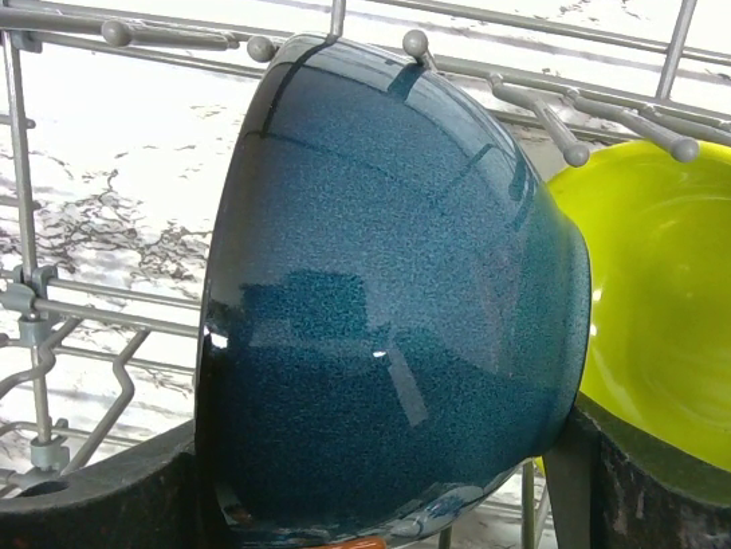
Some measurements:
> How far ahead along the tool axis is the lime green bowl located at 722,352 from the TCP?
13 millimetres.
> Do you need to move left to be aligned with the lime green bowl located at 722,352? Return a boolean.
False
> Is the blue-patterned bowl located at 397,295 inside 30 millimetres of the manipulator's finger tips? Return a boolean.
False
